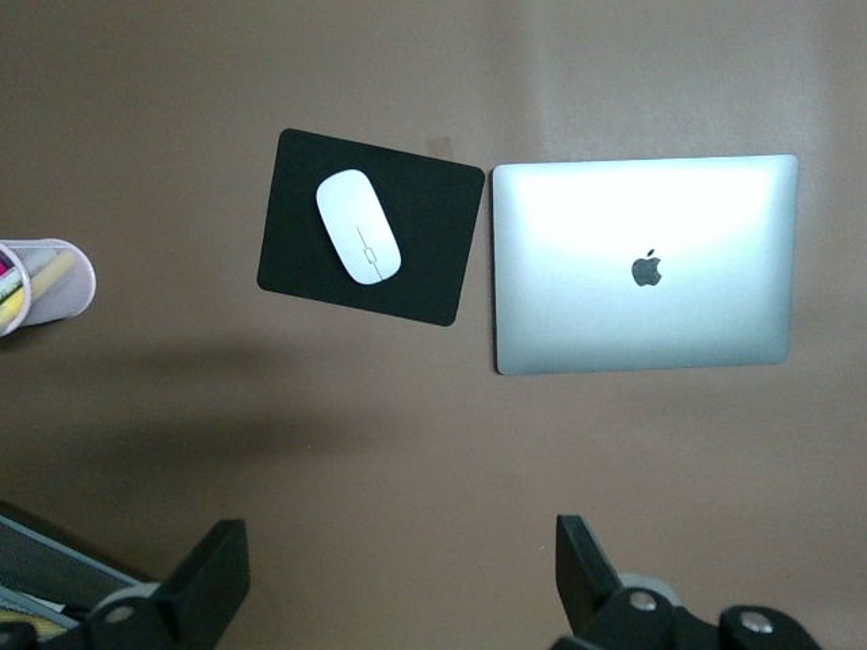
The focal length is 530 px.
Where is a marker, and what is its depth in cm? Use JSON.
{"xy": [56, 270], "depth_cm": 48.7}
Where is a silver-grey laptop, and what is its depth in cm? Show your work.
Location: (637, 264)
Opposite edges: (494, 269), (791, 259)
Apparent size = √((791 − 494)² + (269 − 259)²) = 297 px
Actual size ≈ 30.3 cm
Distance from the camera = focal length × actual size ÷ apparent size = 530 × 30.3 ÷ 297 = 54.1 cm
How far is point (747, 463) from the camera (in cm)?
56.7
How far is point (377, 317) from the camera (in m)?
0.540
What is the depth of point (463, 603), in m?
0.591
